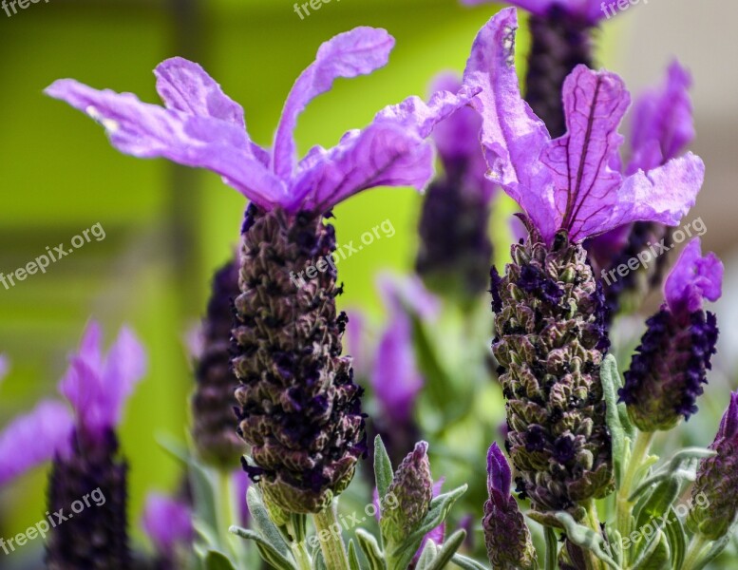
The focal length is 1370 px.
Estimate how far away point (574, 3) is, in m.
0.184
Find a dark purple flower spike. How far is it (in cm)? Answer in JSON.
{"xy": [675, 345], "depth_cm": 14.1}
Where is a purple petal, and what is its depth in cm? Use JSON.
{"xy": [175, 138], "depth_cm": 12.7}
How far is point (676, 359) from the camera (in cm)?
14.0
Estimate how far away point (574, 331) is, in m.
0.133
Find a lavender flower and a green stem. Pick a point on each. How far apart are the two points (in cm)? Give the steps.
Lavender flower: pixel (559, 263), depth ≈ 13.5 cm
Green stem: pixel (630, 484), depth ≈ 14.5 cm
Gap in the image plane ≈ 2.5 cm
Depth gap = 14.5 − 13.5 = 1.0 cm
Straight-line distance = √(gap in the image plane² + depth gap²) = √(2.5² + 1.0²) = 2.7 cm
